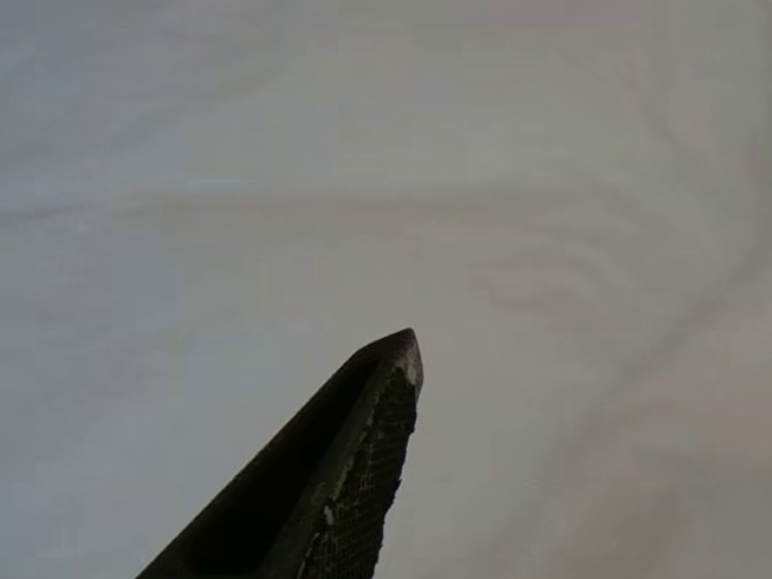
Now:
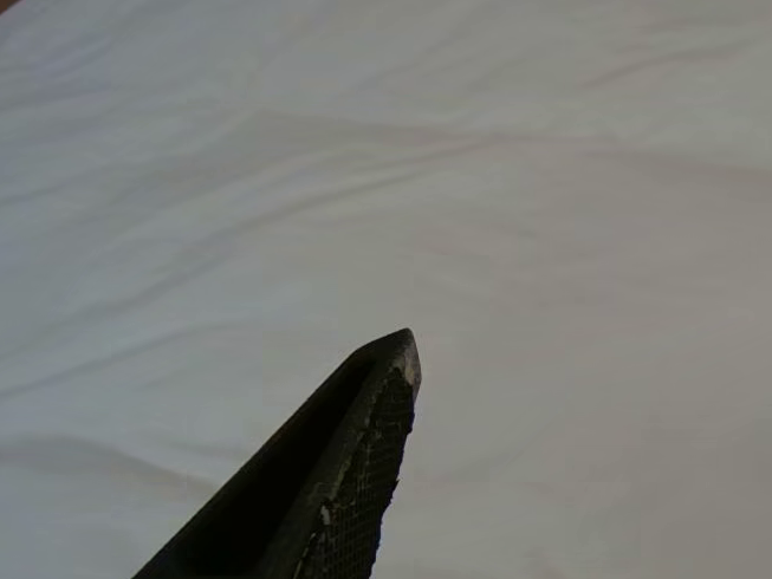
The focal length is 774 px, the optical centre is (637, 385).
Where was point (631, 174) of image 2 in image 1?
[125, 251]
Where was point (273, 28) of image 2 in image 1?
out of view
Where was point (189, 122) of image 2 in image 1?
out of view
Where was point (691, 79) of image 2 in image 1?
[189, 136]
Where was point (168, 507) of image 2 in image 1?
out of view
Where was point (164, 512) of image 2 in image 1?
out of view
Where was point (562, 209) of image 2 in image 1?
[51, 305]
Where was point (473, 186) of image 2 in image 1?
out of view
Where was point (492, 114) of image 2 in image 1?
out of view
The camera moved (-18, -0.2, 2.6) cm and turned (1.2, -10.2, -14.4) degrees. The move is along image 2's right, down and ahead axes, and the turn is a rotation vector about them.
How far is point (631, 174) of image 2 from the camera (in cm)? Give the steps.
Same point in image 1: (125, 251)
Lens distortion: small
Corrected for the turn = (125, 251) rotated by (-1.2, 10.2, 14.4) degrees = (346, 183)
Parallax in x = 346 - 631 = -285 px
Pixels from centre = 346 - 637 = -291 px
Depth = (focal length · move right - pixels from centre · move ahead) / parallax = (774 · (-18) - (-291) · 2.6) / (-285) = (-13932 - (-756.6)) / (-285) = -13175.4 / (-285) = 46.2 cm
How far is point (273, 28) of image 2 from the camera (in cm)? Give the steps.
Same point in image 1: out of view, so can't triangulate
Depth ≈ 58.2 cm
